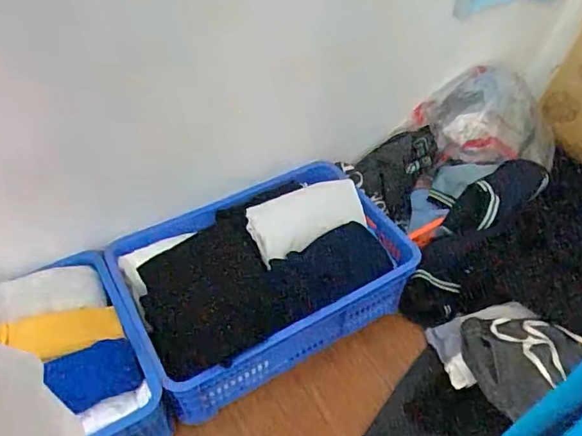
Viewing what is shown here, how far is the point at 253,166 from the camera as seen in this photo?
1.117 meters

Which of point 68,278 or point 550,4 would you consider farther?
point 550,4

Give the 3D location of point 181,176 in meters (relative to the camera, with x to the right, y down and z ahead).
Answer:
(-0.234, -0.088, 1.059)

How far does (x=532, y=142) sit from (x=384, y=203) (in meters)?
0.452

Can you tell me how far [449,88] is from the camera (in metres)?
1.372

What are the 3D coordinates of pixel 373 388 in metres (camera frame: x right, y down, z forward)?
(0.177, 0.366, 1.055)

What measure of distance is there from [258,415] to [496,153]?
3.064ft

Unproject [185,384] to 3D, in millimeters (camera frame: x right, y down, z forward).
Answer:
(-192, 305, 908)

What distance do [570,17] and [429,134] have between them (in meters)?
0.496

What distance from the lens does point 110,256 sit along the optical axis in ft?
3.539

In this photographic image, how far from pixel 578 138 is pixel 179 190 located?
3.603 feet

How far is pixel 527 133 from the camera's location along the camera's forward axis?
4.496 feet

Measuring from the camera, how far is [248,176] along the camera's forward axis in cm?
113.8

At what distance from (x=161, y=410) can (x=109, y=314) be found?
207mm

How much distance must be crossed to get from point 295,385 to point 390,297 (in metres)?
0.291

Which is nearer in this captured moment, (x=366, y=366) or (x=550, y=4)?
(x=366, y=366)

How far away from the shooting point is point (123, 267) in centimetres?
108.5

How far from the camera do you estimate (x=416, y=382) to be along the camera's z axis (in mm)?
1092

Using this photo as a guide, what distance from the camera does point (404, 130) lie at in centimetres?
141.7

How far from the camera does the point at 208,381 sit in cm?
93.5

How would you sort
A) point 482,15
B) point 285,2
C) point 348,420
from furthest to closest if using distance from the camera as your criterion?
1. point 482,15
2. point 348,420
3. point 285,2

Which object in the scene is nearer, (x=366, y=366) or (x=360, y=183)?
(x=366, y=366)

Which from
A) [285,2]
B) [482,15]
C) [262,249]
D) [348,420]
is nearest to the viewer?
[285,2]
